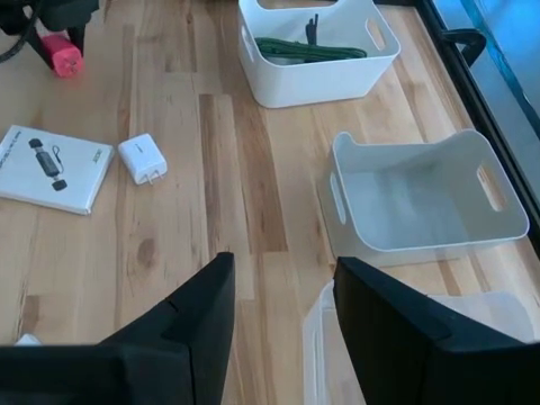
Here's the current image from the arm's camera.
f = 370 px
Distance from pixel 116,316 to the block located at 62,53 in inches? Roughly is fine. Write numbers in words.
Answer:
twelve inches
Which is the more faraway one, pixel 163,190 or pixel 416,192?
Answer:
pixel 416,192
Report the depth value at the block located at 62,53. Report lengths in inches. Roughly is fine. Write numbers in words.
Answer:
sixteen inches
What's the range from the camera to pixel 330,65 in inches? Roughly is fine. Write numbers in words.
Answer:
eighteen inches
Tell me the distance from the camera to pixel 185,190. Report lengths in inches. Roughly is fine. Write numbers in words.
Answer:
sixteen inches
How much distance separates the camera from pixel 116,316 in inches? Roughly is fine. Write numbers in words.
Answer:
thirteen inches
what is distance of pixel 180,152 to the camera
Report lengths in inches. Roughly is fine. Write numbers in words.
Answer:
seventeen inches
